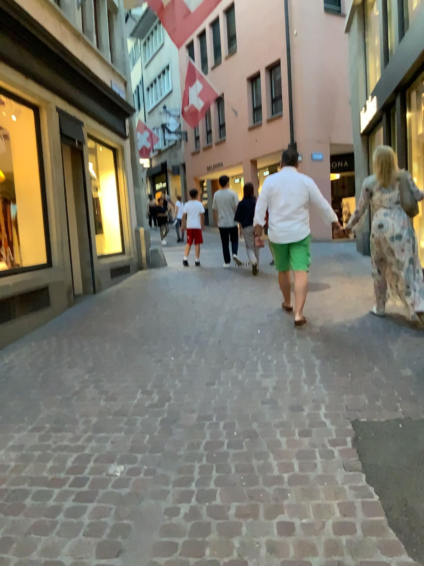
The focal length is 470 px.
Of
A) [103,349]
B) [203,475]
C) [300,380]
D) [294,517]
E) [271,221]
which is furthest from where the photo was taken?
[271,221]

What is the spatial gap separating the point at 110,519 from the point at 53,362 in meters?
2.33

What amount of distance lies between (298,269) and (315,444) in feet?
8.52

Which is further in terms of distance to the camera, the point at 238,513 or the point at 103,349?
the point at 103,349

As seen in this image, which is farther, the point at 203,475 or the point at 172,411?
the point at 172,411

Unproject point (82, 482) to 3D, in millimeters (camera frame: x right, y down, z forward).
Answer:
(-638, 1011, 2318)

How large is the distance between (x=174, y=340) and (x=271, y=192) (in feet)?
5.78

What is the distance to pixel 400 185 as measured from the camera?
4.37 metres

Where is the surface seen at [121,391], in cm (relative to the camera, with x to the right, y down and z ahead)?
(-65, 83, 343)

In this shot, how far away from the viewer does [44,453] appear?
2.62m

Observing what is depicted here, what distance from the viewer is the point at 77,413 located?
10.2 feet

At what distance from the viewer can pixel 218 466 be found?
2361mm

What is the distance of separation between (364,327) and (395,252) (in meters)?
0.77

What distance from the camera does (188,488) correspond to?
220 centimetres

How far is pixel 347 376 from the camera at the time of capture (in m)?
3.39

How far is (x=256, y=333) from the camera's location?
4.66 metres

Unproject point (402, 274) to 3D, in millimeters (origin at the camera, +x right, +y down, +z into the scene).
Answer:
(1797, -25, 4426)

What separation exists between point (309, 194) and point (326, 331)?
4.47 ft

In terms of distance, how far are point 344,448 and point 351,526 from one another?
604 mm

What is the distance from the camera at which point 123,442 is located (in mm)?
2686

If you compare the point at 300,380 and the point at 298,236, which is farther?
the point at 298,236

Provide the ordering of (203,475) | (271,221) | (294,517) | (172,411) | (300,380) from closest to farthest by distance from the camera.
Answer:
(294,517), (203,475), (172,411), (300,380), (271,221)

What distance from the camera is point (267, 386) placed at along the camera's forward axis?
3.33 metres
